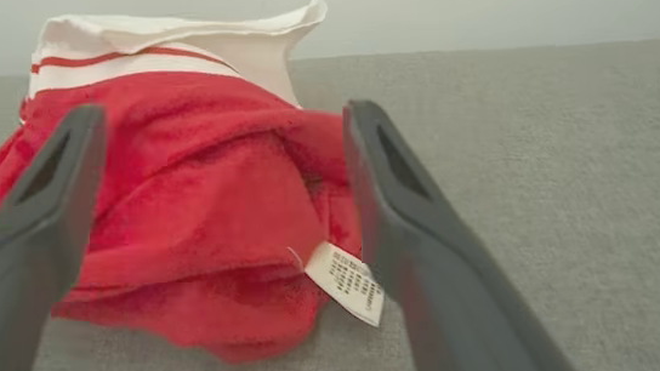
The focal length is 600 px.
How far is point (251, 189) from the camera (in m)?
0.206
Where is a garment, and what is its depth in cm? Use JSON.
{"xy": [226, 200], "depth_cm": 19.8}
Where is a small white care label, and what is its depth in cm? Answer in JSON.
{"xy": [334, 269], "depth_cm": 22.3}
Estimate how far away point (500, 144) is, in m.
0.318
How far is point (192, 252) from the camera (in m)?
0.187
